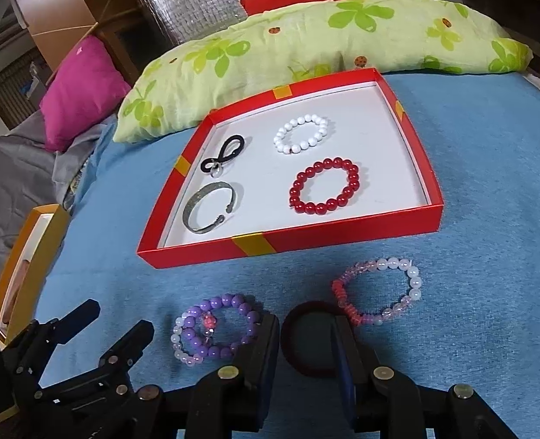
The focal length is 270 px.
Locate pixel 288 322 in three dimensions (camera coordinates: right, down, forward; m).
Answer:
(0.012, 0.068, 0.168)

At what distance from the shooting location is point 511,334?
0.100 meters

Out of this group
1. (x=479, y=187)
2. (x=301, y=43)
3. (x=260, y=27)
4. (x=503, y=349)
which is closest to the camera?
(x=503, y=349)

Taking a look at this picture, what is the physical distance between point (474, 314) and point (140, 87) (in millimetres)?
680

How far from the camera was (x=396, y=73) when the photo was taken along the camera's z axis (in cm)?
34.6

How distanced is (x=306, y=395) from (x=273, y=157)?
0.231m

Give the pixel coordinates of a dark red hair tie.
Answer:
(308,305)

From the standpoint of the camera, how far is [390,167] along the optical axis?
21.8cm

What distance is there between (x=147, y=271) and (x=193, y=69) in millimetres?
363

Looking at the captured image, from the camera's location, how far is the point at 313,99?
347mm

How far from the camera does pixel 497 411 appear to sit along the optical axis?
7.9cm

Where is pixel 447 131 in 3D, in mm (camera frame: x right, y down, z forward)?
(187, -103, 230)

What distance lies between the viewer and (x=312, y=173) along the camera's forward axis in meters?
0.240

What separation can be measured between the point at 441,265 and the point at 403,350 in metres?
0.064

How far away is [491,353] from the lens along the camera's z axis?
0.330 feet

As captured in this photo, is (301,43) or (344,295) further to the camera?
(301,43)

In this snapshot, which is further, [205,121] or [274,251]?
[205,121]

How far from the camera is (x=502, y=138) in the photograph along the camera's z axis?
0.197 m
